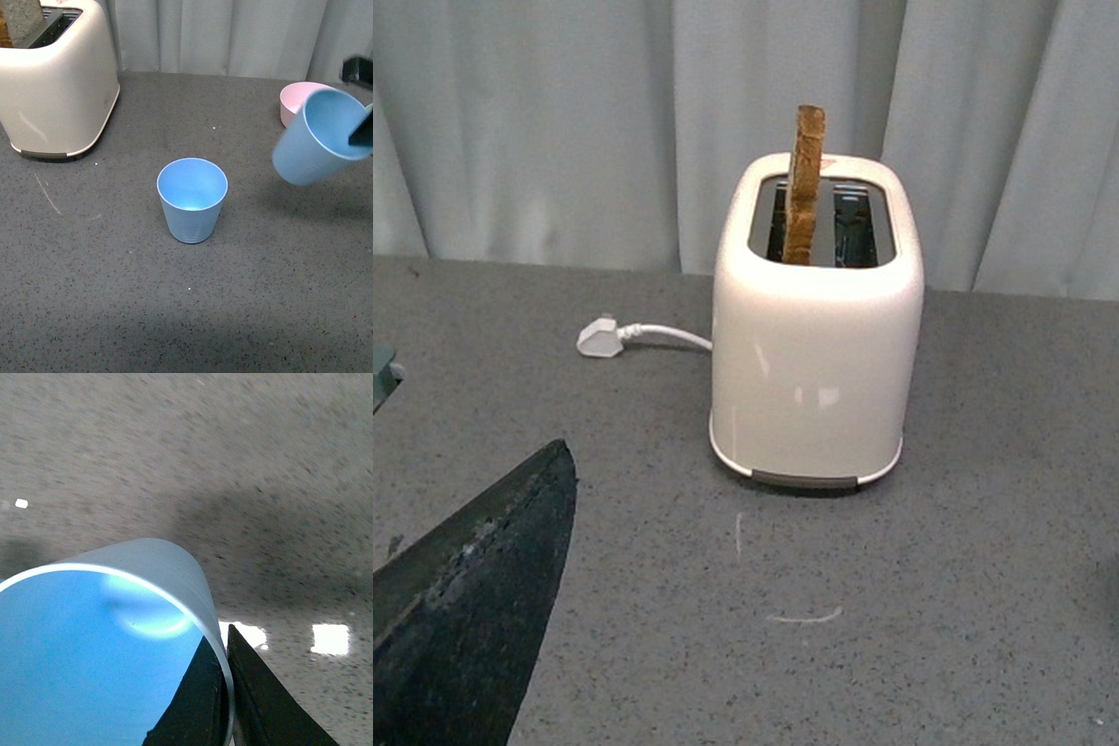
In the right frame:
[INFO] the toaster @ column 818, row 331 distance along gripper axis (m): 0.27
